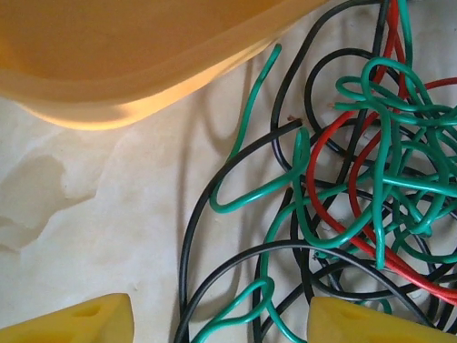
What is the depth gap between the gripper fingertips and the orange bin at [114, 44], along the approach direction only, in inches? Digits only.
3.6
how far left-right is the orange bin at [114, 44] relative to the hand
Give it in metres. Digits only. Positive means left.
0.045
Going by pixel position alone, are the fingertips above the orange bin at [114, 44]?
no
